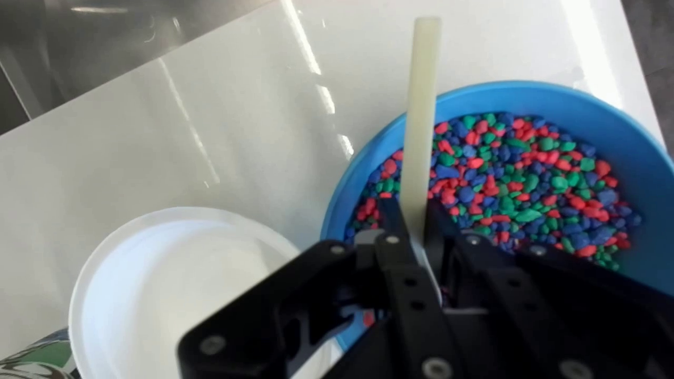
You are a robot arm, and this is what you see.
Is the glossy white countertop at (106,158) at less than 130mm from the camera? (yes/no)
No.

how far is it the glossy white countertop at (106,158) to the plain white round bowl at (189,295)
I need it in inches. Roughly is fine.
4in.

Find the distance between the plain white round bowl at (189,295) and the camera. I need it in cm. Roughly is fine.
27cm.

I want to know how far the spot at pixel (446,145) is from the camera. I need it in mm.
200mm.

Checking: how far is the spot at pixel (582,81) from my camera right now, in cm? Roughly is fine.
23cm.

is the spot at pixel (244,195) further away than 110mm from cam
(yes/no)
Yes.

